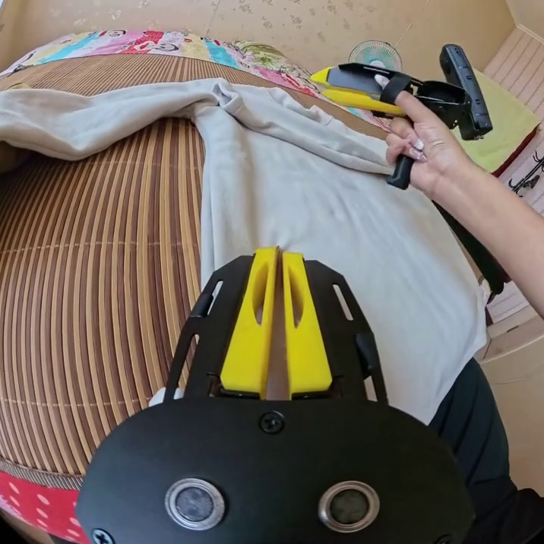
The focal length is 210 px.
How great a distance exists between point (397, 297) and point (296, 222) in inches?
7.46

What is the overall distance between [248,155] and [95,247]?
0.26 meters

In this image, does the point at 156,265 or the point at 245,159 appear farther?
the point at 245,159

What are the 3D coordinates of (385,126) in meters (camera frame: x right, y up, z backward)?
(0.843, 1.077, -1.226)

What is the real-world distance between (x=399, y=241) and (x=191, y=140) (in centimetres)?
42.2

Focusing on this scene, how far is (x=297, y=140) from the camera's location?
404 mm

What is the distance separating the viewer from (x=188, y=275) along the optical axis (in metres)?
0.19

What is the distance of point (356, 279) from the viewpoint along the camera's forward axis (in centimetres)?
27.5

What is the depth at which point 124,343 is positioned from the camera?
144mm

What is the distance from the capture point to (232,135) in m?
0.30

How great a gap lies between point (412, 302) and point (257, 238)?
0.26m

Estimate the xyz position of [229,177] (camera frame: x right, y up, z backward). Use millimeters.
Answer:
(-58, 124, -264)

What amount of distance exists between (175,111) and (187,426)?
411 mm

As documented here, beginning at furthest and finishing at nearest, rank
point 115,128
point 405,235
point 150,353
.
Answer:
point 405,235 → point 115,128 → point 150,353

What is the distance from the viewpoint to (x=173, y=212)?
0.726ft

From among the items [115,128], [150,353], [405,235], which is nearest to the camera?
[150,353]

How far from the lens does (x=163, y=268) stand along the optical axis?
18.7cm

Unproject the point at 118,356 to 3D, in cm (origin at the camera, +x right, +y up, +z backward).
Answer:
(-12.0, -6.7, -13.6)

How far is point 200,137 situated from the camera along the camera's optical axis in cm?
30.6

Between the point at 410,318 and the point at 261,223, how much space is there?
0.26 m

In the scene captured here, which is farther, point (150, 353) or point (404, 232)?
point (404, 232)

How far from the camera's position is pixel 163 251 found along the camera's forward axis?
195 mm

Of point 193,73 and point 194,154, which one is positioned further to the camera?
point 193,73
